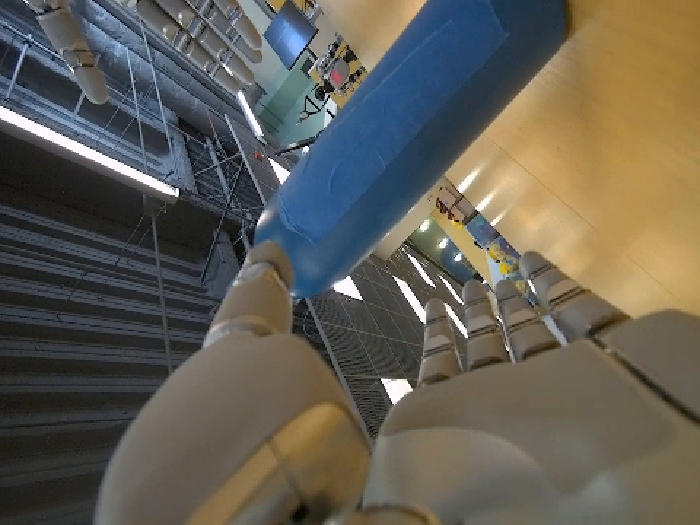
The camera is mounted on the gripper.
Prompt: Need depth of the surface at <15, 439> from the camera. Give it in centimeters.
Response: 257.9 cm

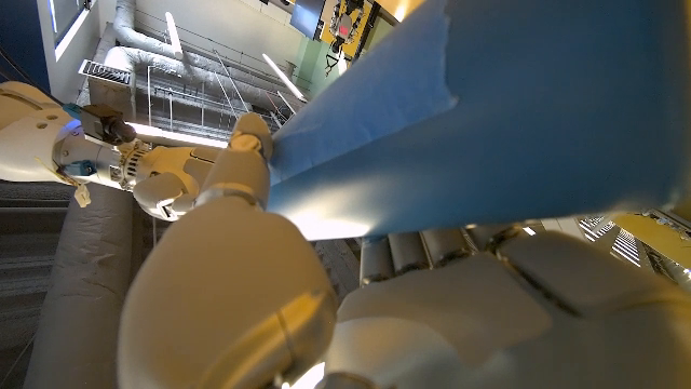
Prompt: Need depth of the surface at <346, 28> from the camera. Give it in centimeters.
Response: 396.3 cm

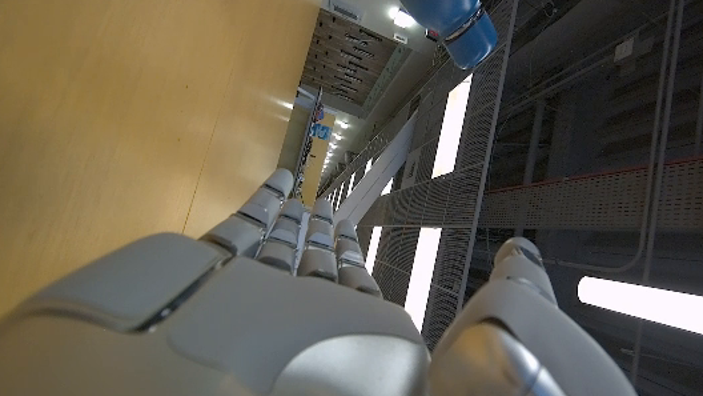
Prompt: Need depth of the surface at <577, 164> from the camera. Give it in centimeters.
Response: 231.8 cm

